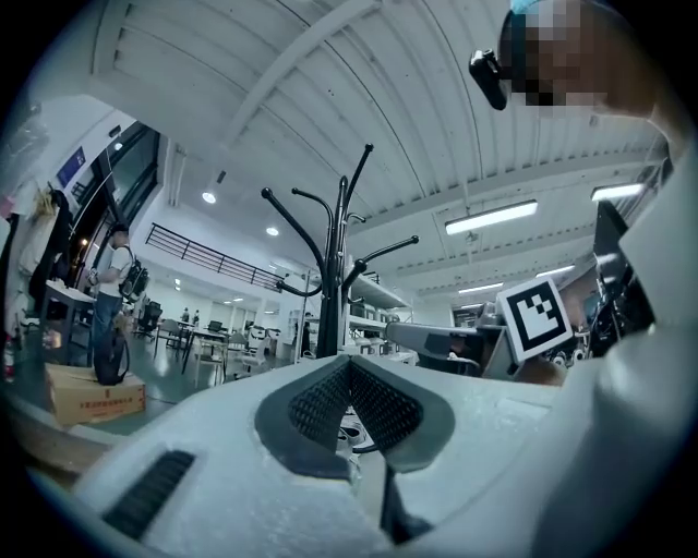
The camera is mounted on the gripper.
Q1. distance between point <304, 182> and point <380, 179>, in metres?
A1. 0.883 m.

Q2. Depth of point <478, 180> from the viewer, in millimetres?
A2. 1500 mm.

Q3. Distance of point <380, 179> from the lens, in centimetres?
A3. 170.7 cm.

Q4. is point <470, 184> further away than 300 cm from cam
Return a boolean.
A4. False

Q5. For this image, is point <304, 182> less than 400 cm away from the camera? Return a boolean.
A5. True

